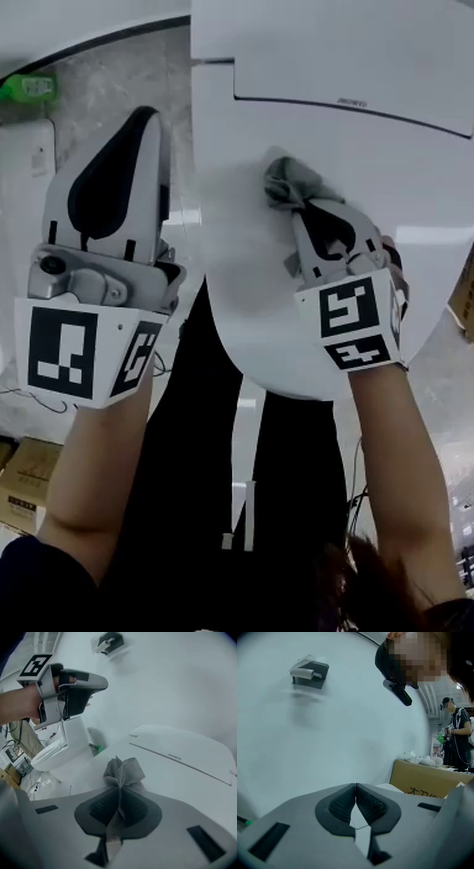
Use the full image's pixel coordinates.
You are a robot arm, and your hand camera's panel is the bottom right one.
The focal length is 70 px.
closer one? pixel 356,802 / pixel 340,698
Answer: pixel 356,802
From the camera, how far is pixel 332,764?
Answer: 0.371 m
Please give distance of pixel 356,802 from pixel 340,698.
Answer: 0.468 m
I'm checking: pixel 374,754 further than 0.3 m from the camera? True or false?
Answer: true
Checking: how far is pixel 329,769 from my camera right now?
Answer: 0.366 m
